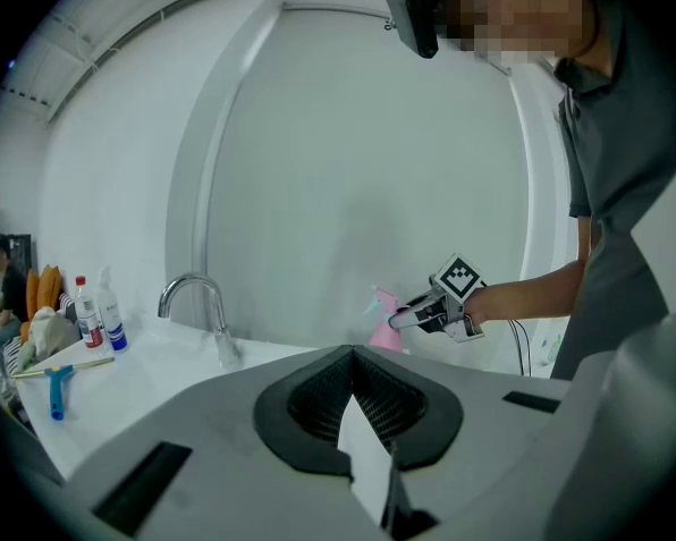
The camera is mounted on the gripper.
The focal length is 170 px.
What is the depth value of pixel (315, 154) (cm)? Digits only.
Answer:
54.7
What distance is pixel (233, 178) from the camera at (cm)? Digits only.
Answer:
54.0
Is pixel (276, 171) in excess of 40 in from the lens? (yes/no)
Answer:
No
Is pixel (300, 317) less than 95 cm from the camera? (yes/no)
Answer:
Yes
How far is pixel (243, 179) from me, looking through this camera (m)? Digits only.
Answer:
0.545
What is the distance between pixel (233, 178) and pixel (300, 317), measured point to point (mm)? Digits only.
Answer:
583
